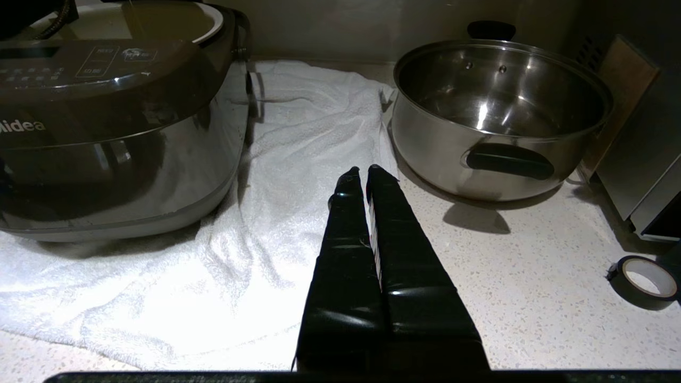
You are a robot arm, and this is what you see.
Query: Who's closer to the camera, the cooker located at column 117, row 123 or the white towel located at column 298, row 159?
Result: the cooker
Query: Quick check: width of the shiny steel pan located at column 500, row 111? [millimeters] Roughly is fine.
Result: ~188 mm
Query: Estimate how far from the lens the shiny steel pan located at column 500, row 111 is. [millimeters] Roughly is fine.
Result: ~446 mm
